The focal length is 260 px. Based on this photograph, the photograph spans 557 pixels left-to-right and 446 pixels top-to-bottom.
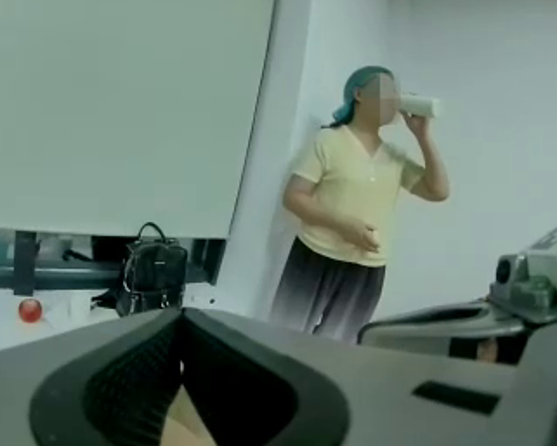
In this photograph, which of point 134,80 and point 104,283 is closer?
point 134,80

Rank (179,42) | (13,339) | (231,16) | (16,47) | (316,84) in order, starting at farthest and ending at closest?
(316,84), (231,16), (179,42), (13,339), (16,47)

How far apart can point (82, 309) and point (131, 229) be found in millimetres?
342

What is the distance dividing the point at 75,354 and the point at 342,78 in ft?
5.023

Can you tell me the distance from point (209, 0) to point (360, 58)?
95.1cm

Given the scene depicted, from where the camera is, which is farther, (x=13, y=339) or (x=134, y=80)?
(x=134, y=80)

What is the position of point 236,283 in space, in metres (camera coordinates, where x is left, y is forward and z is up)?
(0.192, 1.288, -0.299)

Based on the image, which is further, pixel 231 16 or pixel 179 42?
pixel 231 16

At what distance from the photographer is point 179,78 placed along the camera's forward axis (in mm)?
845

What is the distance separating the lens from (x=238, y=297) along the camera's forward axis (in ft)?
4.206

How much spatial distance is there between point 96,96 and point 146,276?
65.6 cm

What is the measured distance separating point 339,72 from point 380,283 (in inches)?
39.74

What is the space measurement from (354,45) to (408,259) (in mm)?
1371

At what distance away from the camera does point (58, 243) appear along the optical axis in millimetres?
996

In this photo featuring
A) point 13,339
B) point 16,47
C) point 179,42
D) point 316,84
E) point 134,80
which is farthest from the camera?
point 316,84

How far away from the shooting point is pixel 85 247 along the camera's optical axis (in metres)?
1.128

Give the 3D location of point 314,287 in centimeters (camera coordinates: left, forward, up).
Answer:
(-13.6, 100.5, -23.3)

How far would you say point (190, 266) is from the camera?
1381 mm

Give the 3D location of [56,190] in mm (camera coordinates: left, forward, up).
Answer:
(691, 627, 88)

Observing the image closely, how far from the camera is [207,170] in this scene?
106.9 centimetres

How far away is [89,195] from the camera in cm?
71.9

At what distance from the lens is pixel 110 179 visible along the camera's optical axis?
2.496 feet

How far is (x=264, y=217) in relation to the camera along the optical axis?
3.915 ft
